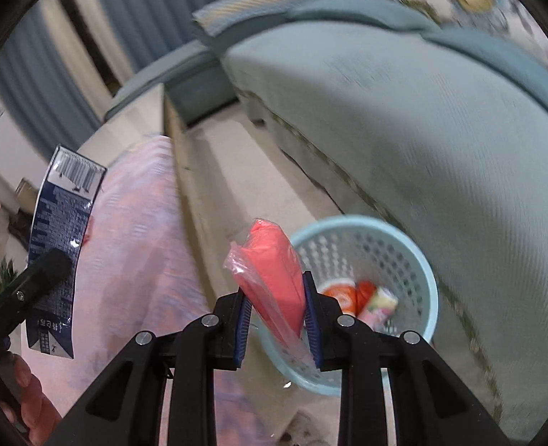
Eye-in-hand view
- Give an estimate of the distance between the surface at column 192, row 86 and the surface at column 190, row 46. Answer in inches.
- Roughly 20 in
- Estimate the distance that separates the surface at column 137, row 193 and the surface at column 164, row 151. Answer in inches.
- Roughly 4 in
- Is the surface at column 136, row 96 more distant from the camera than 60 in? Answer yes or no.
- No
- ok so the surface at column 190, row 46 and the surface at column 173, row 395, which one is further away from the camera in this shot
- The surface at column 190, row 46
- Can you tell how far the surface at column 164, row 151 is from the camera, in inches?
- Roughly 14 in
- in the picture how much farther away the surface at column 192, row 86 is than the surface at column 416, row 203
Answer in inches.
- Roughly 28 in
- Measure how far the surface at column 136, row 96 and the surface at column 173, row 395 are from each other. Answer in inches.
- Roughly 50 in
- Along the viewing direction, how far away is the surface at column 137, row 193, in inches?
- Roughly 11 in
